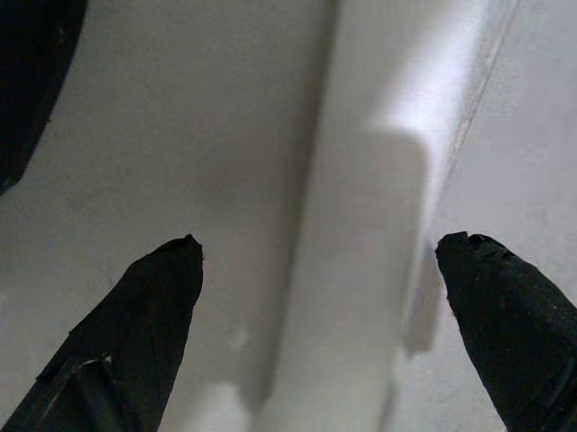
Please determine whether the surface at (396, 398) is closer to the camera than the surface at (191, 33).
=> No.
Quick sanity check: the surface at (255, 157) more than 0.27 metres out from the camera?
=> No.
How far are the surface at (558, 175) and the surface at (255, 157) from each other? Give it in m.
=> 0.093
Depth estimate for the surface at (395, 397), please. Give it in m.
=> 0.129
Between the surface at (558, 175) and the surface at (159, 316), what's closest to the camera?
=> surface at (159, 316)
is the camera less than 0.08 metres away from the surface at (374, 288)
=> No.
